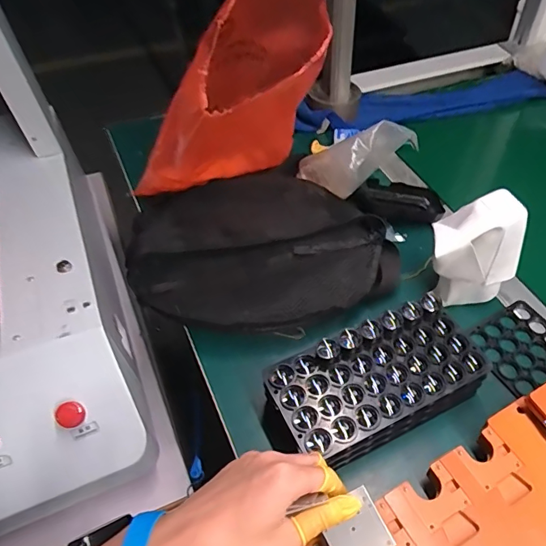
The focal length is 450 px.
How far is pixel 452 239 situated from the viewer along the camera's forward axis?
448 millimetres

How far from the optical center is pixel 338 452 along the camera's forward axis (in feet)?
1.175

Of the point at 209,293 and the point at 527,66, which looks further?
the point at 527,66

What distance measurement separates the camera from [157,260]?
54.5 centimetres

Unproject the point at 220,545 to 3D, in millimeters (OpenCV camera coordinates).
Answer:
(-33, 169, 268)

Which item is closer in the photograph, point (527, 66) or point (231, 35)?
point (231, 35)

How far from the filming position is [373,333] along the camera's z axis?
16.33 inches

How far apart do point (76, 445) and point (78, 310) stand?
156 millimetres

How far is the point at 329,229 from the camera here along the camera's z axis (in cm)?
54.9

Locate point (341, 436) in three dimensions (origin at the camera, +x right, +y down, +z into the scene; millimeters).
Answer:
(57, 137, 359)

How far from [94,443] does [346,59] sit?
64.8 centimetres

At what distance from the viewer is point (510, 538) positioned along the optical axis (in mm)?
311

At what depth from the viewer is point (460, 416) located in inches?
16.34

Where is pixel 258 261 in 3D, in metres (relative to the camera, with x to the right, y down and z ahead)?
(-0.014, -0.011, 0.537)

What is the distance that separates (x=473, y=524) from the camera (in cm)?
32.2

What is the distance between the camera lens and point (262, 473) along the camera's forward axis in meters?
0.294

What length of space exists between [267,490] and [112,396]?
1.046 ft

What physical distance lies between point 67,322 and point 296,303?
26.7 centimetres

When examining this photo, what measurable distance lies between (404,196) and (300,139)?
0.755 ft

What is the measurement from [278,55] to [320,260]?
0.284 meters

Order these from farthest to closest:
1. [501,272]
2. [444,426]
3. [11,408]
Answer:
[11,408], [501,272], [444,426]

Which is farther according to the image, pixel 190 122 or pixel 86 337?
pixel 86 337

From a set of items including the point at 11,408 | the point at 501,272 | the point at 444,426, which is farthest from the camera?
the point at 11,408
